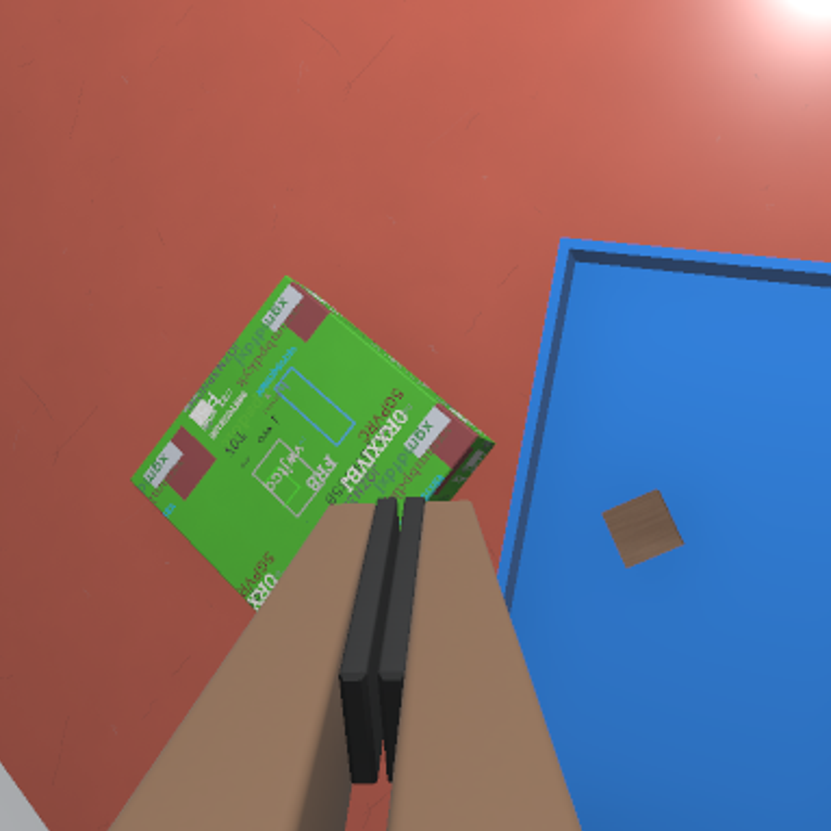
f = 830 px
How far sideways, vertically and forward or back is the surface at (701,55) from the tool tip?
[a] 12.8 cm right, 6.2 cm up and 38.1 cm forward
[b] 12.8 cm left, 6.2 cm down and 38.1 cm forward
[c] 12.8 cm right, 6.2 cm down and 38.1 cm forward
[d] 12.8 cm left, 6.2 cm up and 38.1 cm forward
a
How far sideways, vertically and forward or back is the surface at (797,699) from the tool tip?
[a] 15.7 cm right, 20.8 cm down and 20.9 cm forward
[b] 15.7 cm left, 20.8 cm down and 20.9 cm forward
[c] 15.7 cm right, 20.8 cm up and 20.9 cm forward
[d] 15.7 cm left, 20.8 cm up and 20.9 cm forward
a
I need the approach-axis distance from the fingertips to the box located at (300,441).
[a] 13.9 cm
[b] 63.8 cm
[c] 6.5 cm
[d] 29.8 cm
d
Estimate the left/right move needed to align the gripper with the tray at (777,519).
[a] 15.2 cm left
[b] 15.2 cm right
b
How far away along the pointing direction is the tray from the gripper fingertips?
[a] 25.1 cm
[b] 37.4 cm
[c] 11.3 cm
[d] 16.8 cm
a
